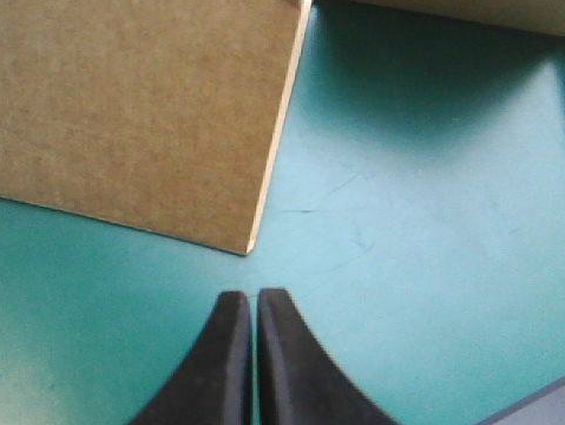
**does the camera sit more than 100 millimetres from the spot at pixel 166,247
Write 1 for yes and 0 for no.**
1

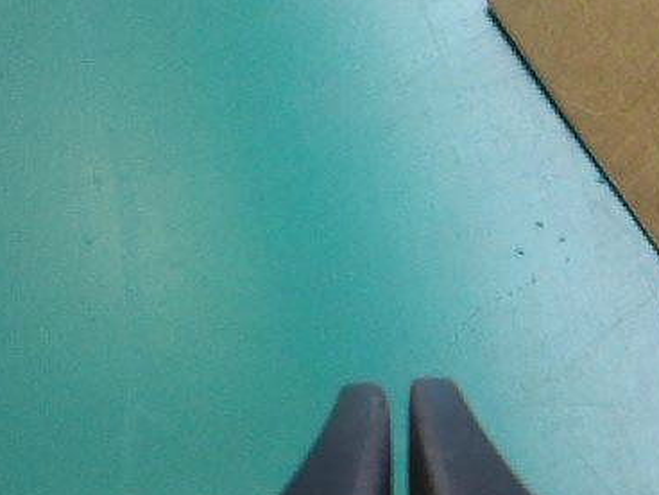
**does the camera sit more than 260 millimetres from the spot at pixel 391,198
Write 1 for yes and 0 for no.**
1

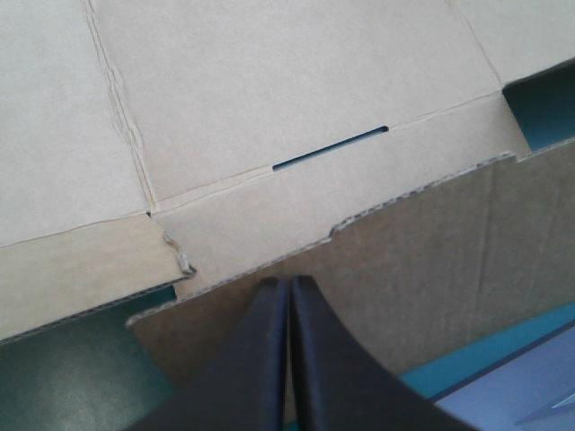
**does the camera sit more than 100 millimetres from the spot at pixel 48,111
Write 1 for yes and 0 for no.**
1

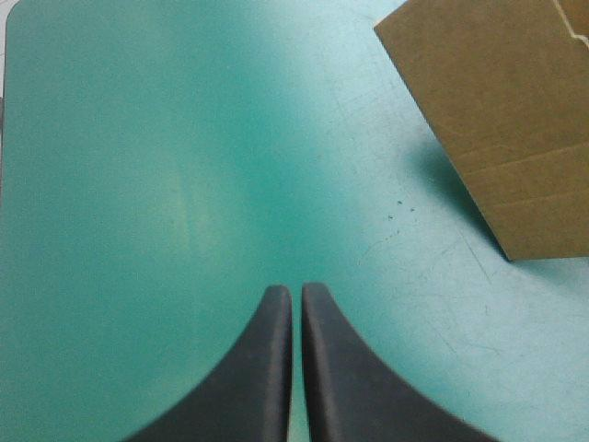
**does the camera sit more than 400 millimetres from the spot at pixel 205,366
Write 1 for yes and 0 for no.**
0

